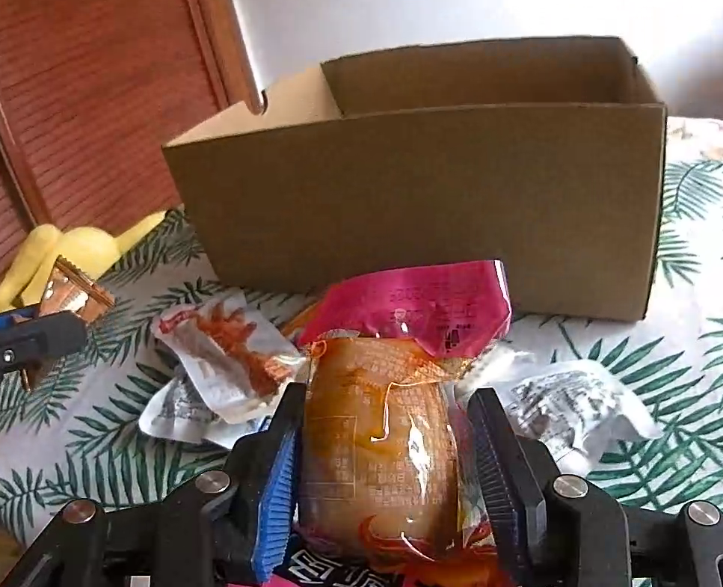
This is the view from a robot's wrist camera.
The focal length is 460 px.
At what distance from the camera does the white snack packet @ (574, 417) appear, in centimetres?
16.7 centimetres
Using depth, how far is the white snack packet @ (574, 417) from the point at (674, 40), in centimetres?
206.3 centimetres
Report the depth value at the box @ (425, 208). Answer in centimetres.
22.9 centimetres
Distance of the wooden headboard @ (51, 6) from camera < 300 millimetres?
No
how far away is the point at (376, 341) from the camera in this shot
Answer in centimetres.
11.1 centimetres
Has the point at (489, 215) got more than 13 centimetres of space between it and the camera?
Yes
